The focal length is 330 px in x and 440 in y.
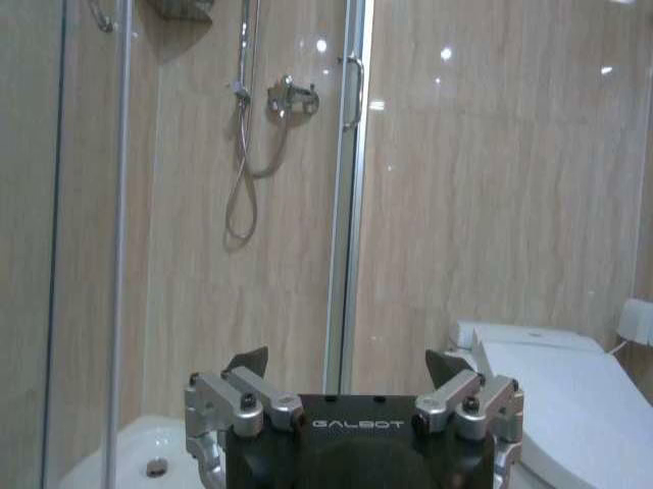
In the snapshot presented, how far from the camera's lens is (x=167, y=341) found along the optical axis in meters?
1.400

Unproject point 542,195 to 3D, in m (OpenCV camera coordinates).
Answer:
(0.845, -0.151, 1.336)

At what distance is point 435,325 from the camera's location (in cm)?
134.8

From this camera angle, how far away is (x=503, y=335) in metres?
1.095

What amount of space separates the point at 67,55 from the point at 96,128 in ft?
1.473

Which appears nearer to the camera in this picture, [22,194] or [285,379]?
[22,194]

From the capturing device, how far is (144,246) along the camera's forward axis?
1378mm

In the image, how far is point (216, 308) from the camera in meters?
1.394

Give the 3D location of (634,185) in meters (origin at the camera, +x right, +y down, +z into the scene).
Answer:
(1.193, -0.174, 1.314)

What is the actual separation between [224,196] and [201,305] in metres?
0.359

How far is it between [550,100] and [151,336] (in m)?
1.800

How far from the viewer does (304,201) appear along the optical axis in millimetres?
1380

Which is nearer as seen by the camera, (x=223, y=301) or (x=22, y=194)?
(x=22, y=194)

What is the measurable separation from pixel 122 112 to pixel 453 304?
120.1 centimetres

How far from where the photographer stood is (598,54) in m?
1.323

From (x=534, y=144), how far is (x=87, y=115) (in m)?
1.616

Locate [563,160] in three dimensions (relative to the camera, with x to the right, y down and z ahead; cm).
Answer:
(92.8, -25.4, 133.1)

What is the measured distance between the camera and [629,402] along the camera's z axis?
2.780 ft

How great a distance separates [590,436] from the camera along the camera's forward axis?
0.754 metres

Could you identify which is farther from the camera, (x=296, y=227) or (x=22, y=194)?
(x=296, y=227)

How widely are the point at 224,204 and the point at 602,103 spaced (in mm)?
1555
